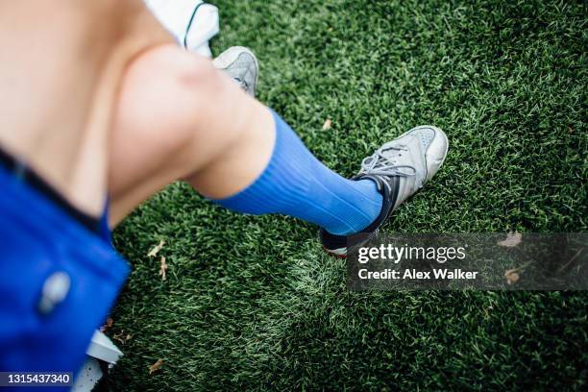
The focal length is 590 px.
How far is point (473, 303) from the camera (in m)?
0.934
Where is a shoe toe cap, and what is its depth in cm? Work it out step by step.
Position in the image: (431, 147)
Edges: (428, 125), (436, 172)
Apparent size = √((436 - 428)² + (172 - 125)²) = 48 px
Real size ≈ 8.2 cm
Distance from the camera = focal length × real size / apparent size = 590 × 8.2 / 48 = 100.8 cm
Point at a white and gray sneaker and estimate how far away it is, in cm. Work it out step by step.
Position in the image: (394, 179)
Edges: (331, 254), (437, 128)
Apparent size = √((437 - 331)² + (254 - 128)²) = 165 px
Real size ≈ 27.6 cm
Distance from the camera = focal length × real size / apparent size = 590 × 27.6 / 165 = 98.7 cm
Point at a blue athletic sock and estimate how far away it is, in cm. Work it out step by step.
Position in the image: (306, 189)
Edges: (260, 174), (378, 212)
Apparent size = √((378 - 260)² + (212 - 174)²) = 124 px
Real size ≈ 16.3 cm
Distance from the camera = focal length × real size / apparent size = 590 × 16.3 / 124 = 77.6 cm
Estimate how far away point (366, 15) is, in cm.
110.2
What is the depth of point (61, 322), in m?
0.560
